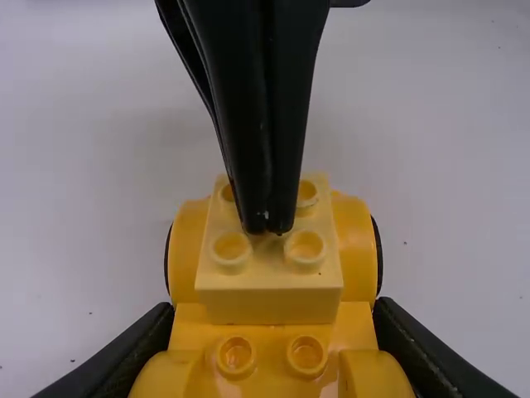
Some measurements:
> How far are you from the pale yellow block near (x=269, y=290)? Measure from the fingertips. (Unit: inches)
My estimate: 1.1 in.
